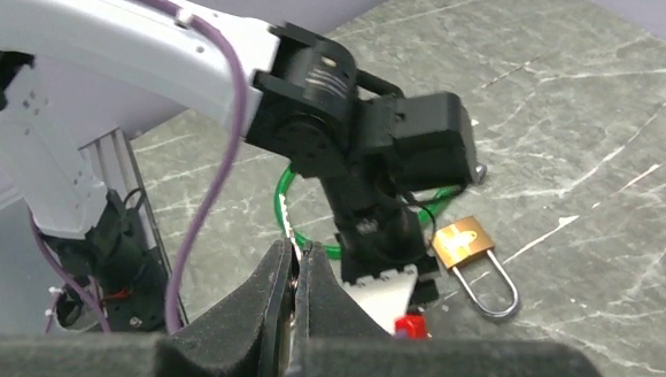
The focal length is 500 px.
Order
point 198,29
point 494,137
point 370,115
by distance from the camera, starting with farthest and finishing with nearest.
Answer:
1. point 494,137
2. point 370,115
3. point 198,29

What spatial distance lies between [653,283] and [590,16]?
1.366 feet

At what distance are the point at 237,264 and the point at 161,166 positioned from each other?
9.43 inches

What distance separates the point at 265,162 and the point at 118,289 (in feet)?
0.83

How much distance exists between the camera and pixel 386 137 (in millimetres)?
337

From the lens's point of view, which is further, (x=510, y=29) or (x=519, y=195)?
(x=510, y=29)

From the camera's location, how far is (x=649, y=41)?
0.67 metres

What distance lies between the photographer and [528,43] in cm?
71.9

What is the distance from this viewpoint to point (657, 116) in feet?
1.95

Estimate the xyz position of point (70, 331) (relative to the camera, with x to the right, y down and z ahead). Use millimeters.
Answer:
(-326, 177, 604)

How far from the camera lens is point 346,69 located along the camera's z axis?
1.101 ft

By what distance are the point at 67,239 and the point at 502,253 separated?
18.04 inches

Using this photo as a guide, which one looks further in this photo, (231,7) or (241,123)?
(231,7)

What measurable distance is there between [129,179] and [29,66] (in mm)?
384

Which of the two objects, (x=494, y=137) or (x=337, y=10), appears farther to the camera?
(x=337, y=10)

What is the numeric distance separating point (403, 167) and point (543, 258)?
0.853 feet

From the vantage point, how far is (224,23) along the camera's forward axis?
310 mm

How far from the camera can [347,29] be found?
846mm

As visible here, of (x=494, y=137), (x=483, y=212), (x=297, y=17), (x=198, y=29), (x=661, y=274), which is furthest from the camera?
(x=297, y=17)

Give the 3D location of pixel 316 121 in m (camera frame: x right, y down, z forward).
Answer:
(-0.011, -0.042, 0.313)

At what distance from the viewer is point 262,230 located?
2.077ft

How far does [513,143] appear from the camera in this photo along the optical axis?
0.62 m

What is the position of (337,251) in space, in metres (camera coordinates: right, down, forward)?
(0.004, 0.073, 0.579)
